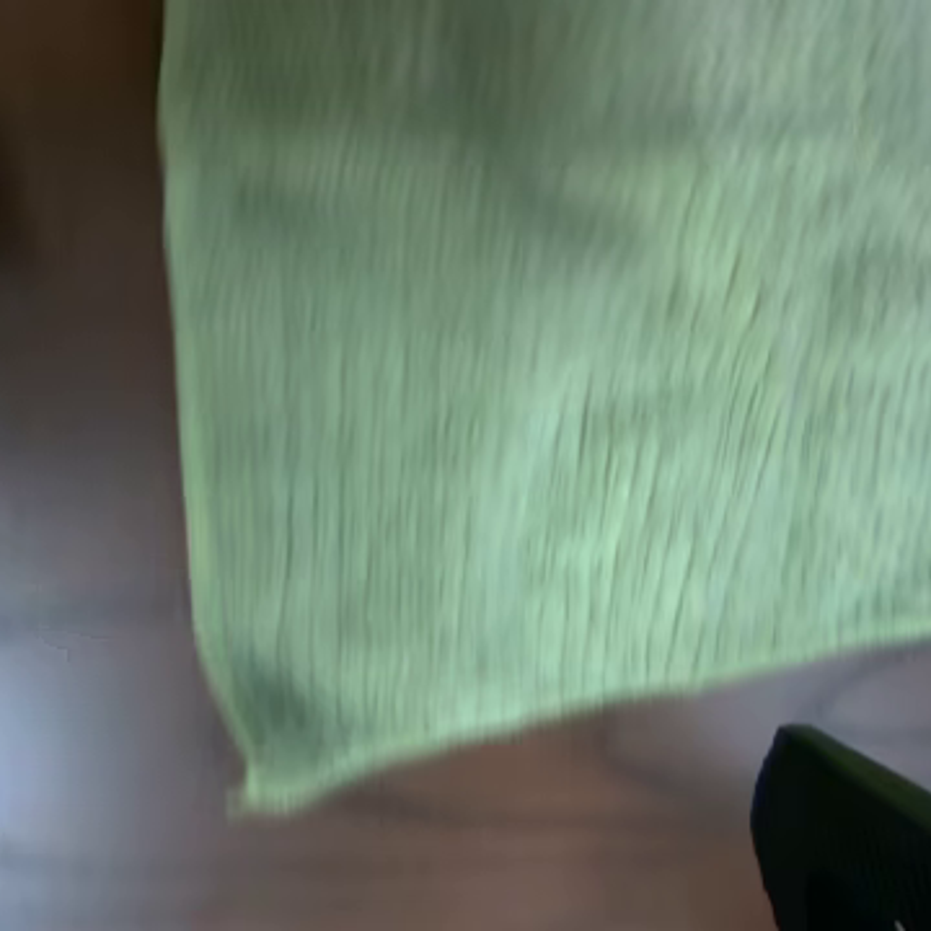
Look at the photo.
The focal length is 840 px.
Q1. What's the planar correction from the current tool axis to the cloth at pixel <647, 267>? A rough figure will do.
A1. right: 3 in, then up: 1 in

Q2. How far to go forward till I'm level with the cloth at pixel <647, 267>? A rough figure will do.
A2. 5 in

